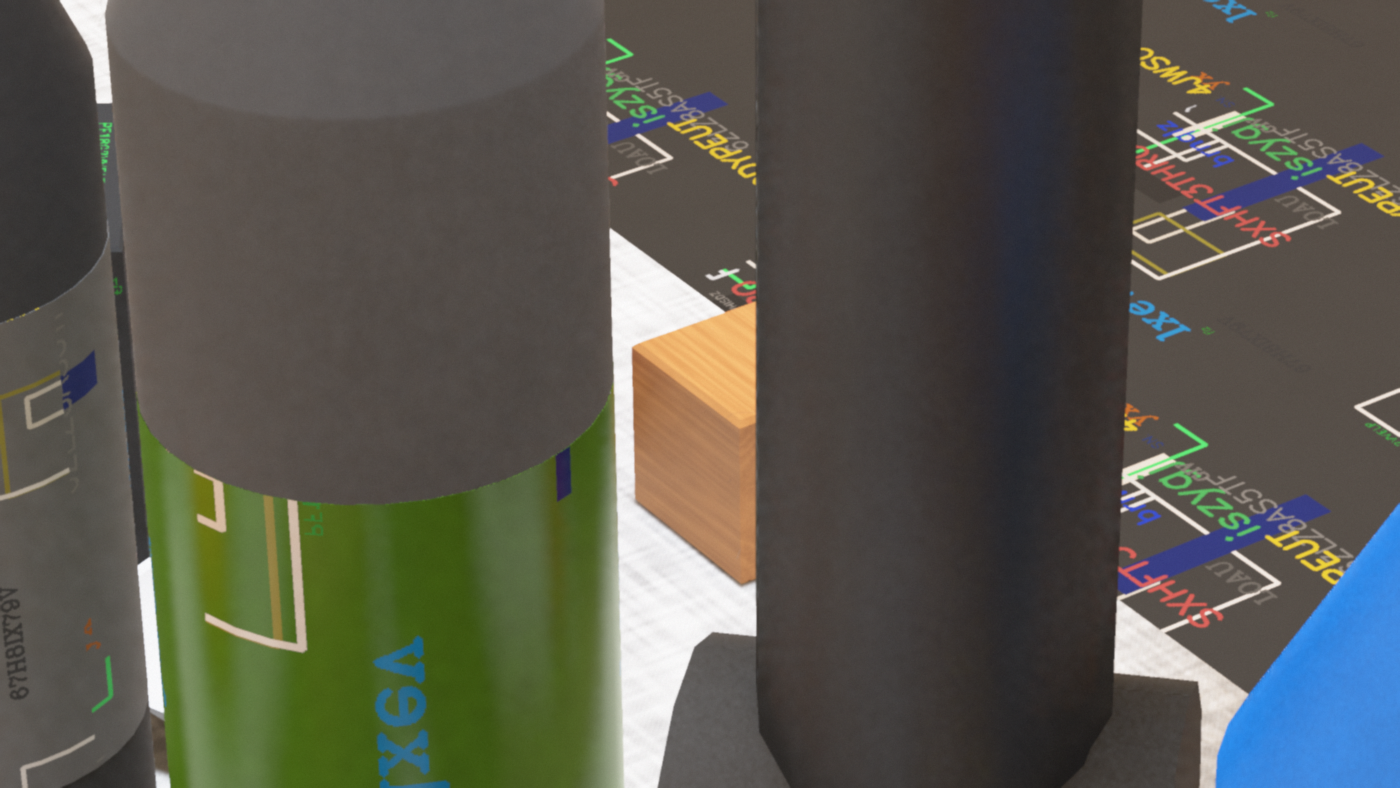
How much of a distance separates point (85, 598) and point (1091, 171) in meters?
0.334

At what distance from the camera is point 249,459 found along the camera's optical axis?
852mm

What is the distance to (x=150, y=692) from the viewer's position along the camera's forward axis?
105.9 cm

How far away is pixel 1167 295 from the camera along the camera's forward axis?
2935mm

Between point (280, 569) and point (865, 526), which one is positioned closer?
point (865, 526)

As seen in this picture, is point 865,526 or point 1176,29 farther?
point 1176,29

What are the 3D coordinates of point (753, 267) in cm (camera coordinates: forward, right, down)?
(297.1, 3.3, -7.8)

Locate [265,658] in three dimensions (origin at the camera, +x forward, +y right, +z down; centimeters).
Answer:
(87.4, -7.9, 4.8)

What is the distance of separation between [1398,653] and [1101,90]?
4.21 inches

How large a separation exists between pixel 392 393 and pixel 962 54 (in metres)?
0.199

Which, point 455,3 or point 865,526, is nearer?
point 865,526

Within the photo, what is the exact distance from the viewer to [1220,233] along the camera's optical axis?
3000mm

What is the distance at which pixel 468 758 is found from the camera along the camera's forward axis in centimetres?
88.4

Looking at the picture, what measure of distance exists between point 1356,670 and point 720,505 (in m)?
0.490

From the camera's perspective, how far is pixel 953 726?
72.4cm

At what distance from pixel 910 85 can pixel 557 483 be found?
8.34 inches

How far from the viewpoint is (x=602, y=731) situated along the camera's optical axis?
0.910 metres

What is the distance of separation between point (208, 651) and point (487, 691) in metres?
0.052

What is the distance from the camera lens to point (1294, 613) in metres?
2.637

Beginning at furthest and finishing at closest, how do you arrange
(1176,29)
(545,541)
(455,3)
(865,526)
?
(1176,29) → (545,541) → (455,3) → (865,526)

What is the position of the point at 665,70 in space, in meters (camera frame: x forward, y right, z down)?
(3.198, -0.023, -0.215)

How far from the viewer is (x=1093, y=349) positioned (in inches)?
27.71

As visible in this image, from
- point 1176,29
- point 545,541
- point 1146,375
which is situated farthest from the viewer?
point 1176,29
